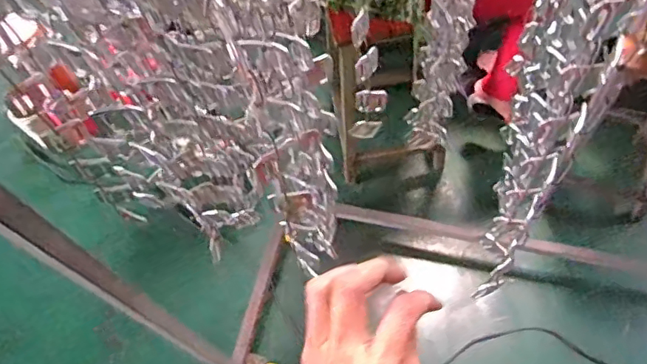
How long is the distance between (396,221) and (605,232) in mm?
596

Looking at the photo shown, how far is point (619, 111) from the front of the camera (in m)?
1.481

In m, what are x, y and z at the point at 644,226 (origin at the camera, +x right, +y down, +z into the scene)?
(0.919, 0.125, 1.469)

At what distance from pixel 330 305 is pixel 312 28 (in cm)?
52.8

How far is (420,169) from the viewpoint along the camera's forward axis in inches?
65.46

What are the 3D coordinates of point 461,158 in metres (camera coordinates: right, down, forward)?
(0.435, -0.074, 1.674)

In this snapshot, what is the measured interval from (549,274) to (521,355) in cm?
23.1

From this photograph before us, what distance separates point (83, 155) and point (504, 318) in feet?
3.983

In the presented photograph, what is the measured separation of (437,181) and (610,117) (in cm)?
53.0

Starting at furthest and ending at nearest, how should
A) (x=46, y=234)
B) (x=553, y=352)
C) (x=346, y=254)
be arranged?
(x=346, y=254)
(x=553, y=352)
(x=46, y=234)

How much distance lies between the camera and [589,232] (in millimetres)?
1485

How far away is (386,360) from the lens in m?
0.294

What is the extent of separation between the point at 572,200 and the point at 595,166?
11.7 centimetres

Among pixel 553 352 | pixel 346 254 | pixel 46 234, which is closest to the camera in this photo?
pixel 46 234

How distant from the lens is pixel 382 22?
3.605 feet

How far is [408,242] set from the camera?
5.124 ft

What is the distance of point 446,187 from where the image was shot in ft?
5.407

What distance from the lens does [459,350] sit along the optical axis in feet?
4.719

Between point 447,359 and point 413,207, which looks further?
point 413,207

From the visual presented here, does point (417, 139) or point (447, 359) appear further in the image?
point (447, 359)

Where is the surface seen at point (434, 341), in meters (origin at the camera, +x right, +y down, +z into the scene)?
(0.304, 0.432, 1.445)

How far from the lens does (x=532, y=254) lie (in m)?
1.433

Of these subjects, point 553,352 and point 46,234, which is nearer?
point 46,234
